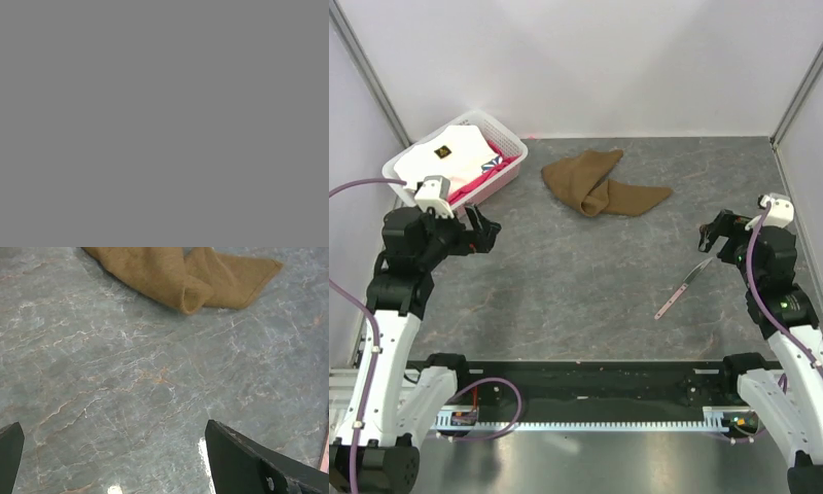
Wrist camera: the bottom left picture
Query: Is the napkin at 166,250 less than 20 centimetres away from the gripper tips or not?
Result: Nope
